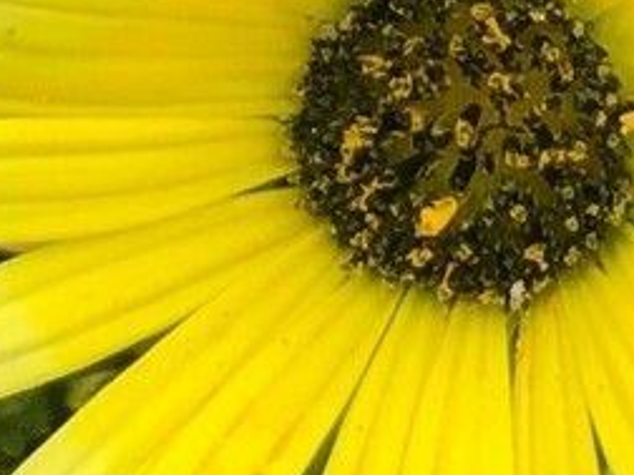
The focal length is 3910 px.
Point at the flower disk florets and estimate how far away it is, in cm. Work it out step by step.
Location: (464, 134)
Edges: (325, 28), (602, 242)
Size in the image = sqrt((602 - 325)^2 + (242 - 28)^2) = 350 px
Real size ≈ 1.4 cm
Distance = focal length * real size / size in the image = 3910 * 1.4 / 350 = 15.6 cm
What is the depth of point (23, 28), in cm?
14.4
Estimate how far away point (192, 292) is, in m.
0.15
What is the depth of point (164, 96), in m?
0.15
